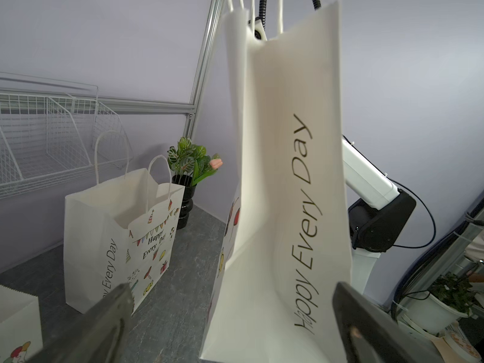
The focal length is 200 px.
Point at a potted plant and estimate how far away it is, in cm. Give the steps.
Pixel: (434, 310)
Opposite edges: (430, 285), (451, 323)
Apparent size = √((451 - 430)² + (323 - 285)²) = 43 px
True size ≈ 14.0 cm
Depth = focal length × true size / apparent size = 200 × 14.0 / 43 = 65.1 cm
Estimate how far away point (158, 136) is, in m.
0.796
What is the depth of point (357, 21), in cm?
62.3
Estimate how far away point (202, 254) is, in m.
0.717
